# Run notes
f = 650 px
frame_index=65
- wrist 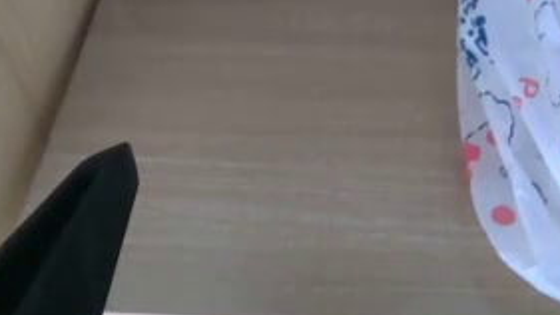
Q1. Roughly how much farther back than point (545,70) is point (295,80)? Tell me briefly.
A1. 156 millimeters more distance.

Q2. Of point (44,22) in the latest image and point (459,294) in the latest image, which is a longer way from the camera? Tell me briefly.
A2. Point (44,22) in the latest image is farther.

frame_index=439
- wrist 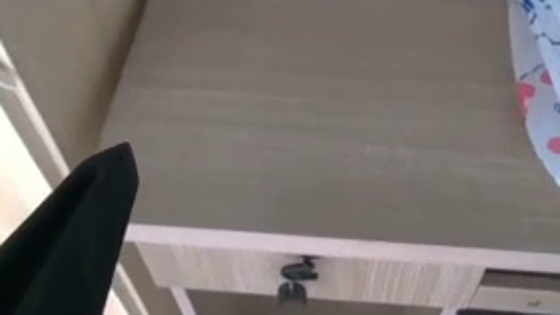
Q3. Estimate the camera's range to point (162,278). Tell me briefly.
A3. 589 millimeters.

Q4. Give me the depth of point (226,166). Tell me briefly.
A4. That's 510 millimeters.

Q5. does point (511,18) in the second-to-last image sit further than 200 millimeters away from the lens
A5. Yes

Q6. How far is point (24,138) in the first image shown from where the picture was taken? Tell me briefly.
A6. Point (24,138) in the first image shown sits about 539 millimeters away.

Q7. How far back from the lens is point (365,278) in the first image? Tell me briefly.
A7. I'd estimate 454 millimeters.

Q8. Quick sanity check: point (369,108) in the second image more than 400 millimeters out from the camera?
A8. Yes

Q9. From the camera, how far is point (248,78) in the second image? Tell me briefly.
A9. Maybe 563 millimeters.

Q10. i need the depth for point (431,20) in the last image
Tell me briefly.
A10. Estimated at 599 millimeters.

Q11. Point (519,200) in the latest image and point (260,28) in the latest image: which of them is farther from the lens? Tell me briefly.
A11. Point (260,28) in the latest image, by depth.

